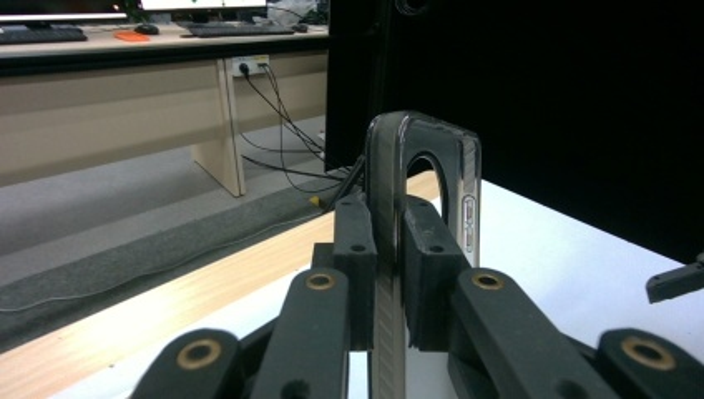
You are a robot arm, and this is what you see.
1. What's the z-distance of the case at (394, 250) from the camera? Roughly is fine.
Depth: 10 centimetres.
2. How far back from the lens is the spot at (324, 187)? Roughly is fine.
Maybe 194 centimetres.
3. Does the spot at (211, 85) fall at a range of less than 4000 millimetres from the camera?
Yes.
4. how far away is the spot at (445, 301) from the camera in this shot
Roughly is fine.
I'd say 8 centimetres.
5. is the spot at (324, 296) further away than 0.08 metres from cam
No.
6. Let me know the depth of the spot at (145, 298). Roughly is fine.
42 centimetres from the camera.
